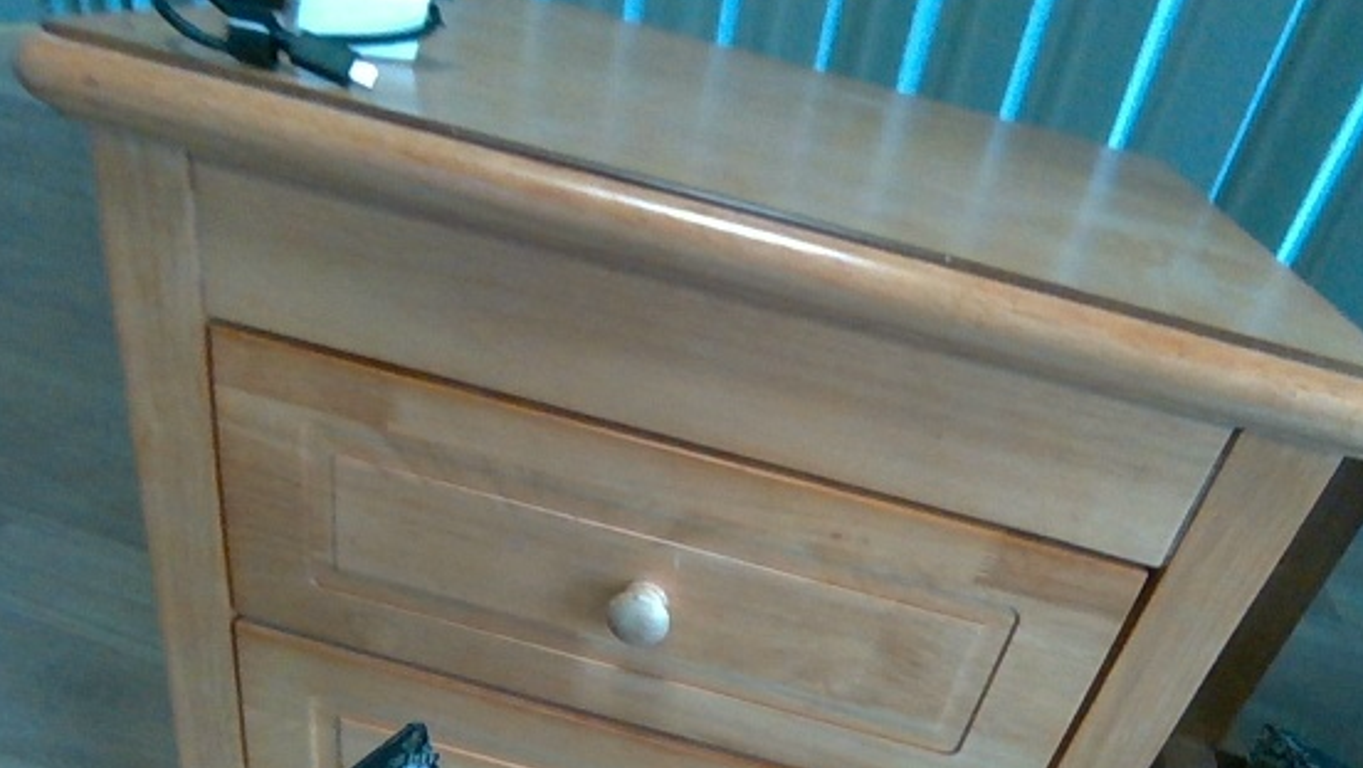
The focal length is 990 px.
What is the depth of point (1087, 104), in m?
1.413
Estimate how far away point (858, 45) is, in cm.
144.9
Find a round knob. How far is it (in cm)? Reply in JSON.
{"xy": [635, 616], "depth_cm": 39.1}
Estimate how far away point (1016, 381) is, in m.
0.332
